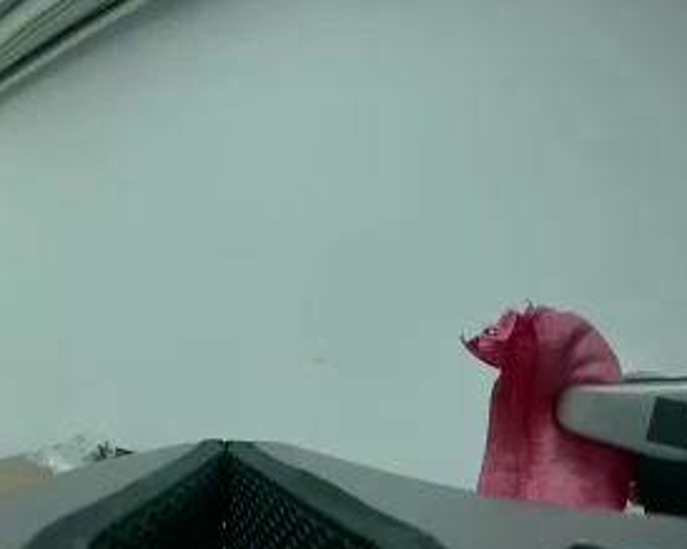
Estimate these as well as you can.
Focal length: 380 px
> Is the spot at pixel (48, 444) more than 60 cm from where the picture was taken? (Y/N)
Y
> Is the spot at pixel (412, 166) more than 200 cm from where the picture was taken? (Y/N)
N
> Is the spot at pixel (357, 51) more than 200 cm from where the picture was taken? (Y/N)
N
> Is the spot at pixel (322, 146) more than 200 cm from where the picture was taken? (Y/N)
N
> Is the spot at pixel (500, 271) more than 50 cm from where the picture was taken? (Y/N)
Y
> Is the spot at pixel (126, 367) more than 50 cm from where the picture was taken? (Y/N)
Y
